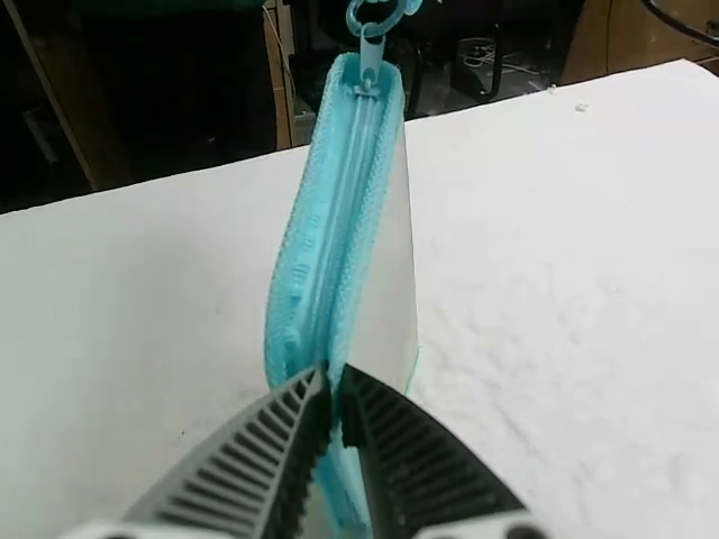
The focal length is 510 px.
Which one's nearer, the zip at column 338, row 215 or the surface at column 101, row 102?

The zip at column 338, row 215

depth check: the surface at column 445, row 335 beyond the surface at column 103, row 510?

Yes

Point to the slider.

column 367, row 70

